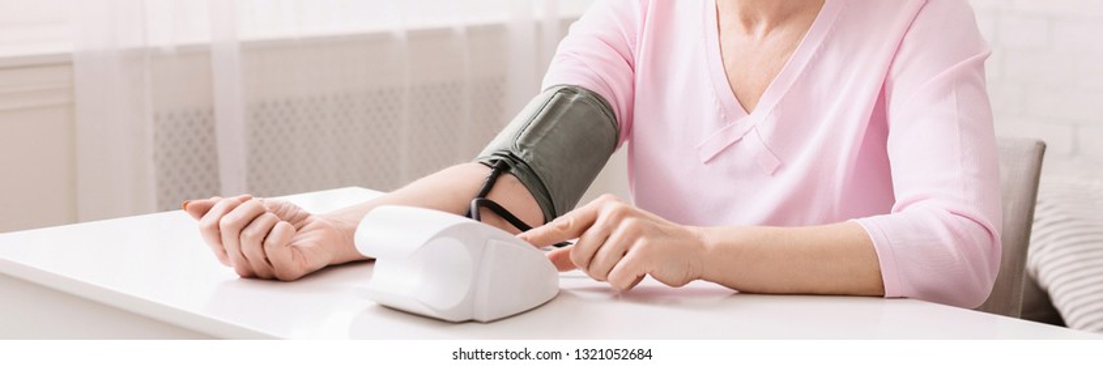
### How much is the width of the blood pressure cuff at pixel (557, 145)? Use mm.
That'd be about 125 millimeters.

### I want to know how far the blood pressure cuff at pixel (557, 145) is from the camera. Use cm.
It's 226.9 centimeters away.

